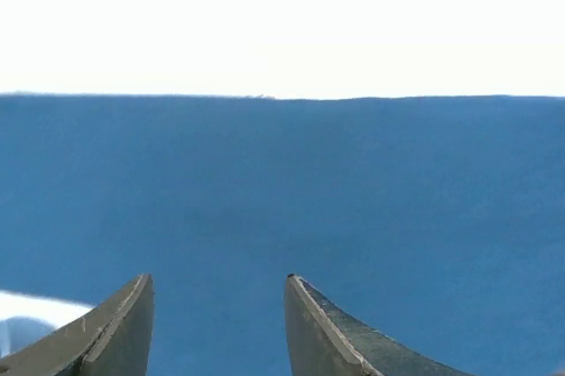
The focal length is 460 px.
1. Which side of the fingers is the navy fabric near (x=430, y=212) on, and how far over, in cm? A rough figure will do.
Right by 10 centimetres
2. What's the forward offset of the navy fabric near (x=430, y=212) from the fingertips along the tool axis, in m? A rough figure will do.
0.07 metres
